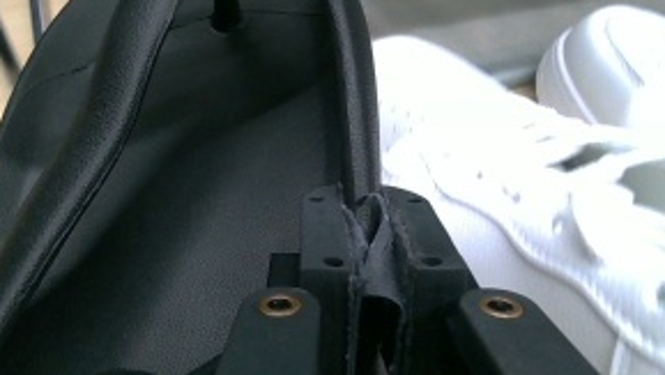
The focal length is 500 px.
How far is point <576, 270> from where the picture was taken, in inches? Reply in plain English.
The depth of point <576, 270> is 5.0 inches.
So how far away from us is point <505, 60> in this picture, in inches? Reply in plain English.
Along the camera's viewing axis, point <505, 60> is 12.8 inches out.
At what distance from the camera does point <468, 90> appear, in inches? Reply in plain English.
In this image, the depth of point <468, 90> is roughly 8.2 inches.
